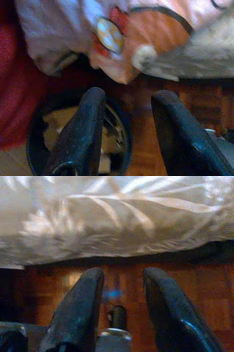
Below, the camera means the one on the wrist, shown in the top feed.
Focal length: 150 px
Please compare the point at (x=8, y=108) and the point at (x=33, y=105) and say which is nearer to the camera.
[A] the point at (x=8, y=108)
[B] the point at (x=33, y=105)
A
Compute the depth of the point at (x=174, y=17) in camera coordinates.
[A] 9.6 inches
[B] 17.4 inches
A
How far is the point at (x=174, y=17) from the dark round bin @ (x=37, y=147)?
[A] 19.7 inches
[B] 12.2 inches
A
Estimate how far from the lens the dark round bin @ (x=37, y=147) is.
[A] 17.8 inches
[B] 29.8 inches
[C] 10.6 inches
A
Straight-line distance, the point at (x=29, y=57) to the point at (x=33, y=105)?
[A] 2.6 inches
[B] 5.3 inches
B
